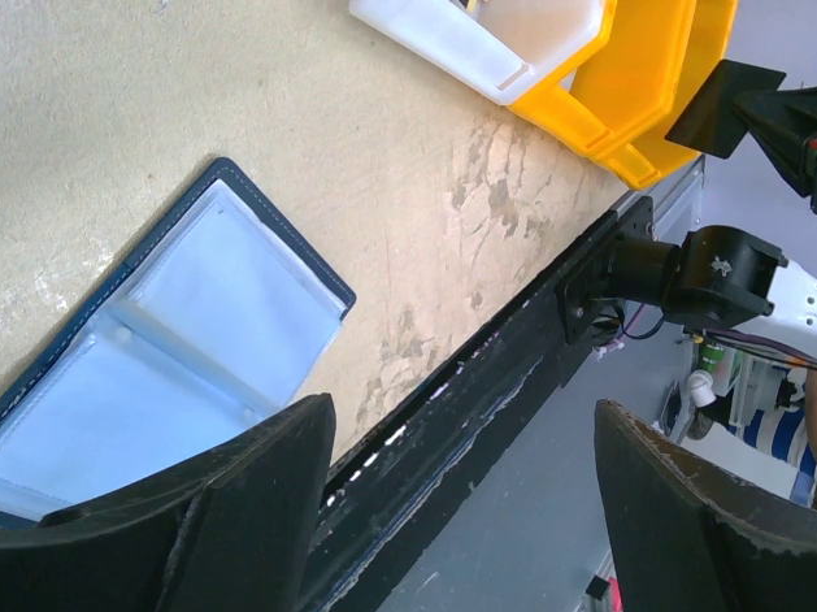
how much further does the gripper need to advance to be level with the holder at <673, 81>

About 31.2 centimeters.

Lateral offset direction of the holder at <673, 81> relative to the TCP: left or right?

Right.

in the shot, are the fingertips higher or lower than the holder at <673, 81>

Lower.

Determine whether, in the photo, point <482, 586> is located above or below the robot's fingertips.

Below.

